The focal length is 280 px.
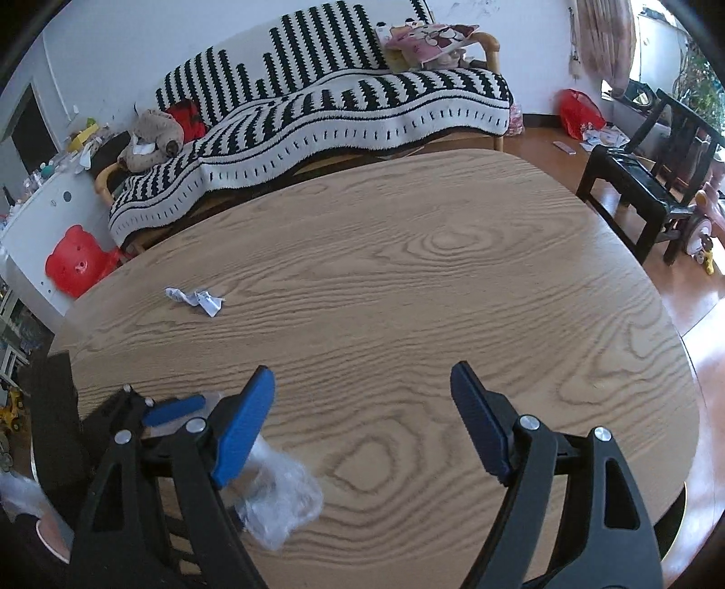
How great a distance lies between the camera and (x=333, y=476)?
0.508 ft

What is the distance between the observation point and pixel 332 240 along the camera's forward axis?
0.296 m

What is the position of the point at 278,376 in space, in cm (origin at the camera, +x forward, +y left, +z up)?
(21.0, 6.8, -6.4)

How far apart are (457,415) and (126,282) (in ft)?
1.858

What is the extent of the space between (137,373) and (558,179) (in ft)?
5.054

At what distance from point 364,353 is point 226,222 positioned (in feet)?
1.058

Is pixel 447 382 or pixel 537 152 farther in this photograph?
pixel 537 152

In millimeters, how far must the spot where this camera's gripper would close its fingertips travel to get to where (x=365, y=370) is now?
72

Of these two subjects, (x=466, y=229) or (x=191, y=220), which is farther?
(x=191, y=220)

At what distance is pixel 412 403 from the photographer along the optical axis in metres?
0.176

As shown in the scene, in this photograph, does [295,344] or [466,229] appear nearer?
[295,344]

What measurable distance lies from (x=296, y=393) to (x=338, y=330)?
61 millimetres

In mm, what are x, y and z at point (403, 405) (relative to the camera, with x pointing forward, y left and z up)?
(177, -27, -73)

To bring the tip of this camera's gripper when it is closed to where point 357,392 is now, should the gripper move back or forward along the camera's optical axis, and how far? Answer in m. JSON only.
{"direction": "forward", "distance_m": 0.060}

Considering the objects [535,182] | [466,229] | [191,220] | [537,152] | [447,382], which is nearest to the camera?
[447,382]

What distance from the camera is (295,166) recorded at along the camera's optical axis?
2.578ft

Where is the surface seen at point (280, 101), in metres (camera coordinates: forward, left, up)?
(0.977, 0.370, 0.873)

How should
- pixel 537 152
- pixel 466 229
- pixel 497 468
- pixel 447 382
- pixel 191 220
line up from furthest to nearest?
pixel 537 152 > pixel 191 220 > pixel 466 229 > pixel 447 382 > pixel 497 468

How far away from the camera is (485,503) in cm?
12.3

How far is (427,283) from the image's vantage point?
23.4 cm

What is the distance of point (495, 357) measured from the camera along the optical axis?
0.181m

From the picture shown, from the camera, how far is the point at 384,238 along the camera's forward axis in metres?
0.281

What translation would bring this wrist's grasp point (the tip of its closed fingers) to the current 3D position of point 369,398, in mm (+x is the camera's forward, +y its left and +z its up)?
(56, -3, -34)

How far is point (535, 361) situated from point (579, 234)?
0.168 metres

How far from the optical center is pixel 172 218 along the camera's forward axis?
0.829m

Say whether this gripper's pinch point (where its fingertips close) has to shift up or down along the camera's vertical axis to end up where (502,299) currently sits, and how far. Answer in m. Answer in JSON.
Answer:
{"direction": "up", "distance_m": 0.035}

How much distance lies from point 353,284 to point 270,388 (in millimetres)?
157
